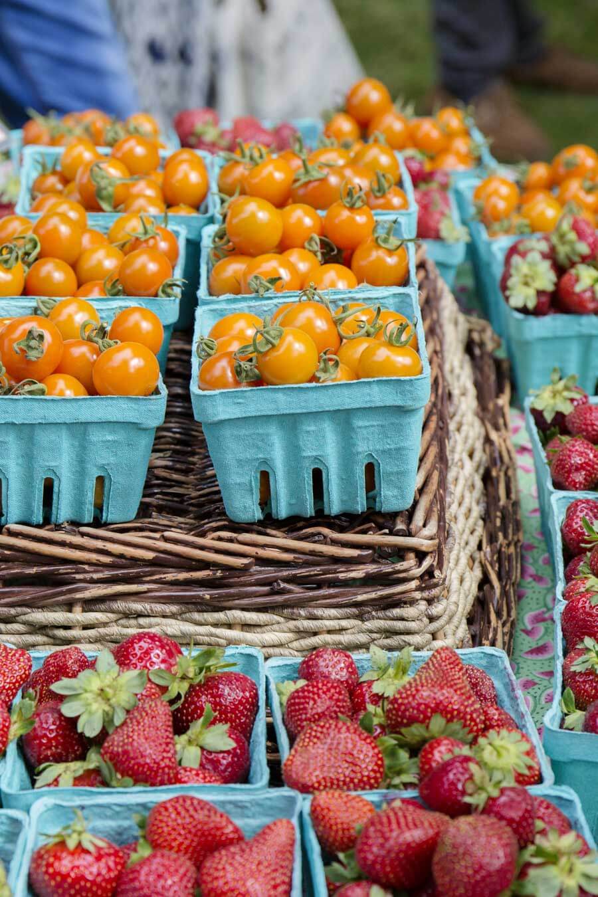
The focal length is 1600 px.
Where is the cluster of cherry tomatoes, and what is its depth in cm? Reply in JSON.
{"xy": [307, 346], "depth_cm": 73.1}
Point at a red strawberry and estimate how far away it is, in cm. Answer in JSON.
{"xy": [333, 759], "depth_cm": 65.0}
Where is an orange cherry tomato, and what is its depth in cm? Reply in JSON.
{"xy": [126, 371], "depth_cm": 73.4}
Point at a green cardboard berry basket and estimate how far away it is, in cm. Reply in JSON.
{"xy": [467, 656], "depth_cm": 72.9}
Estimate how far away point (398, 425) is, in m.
0.74
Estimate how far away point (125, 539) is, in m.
0.75
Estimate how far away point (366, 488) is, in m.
0.77
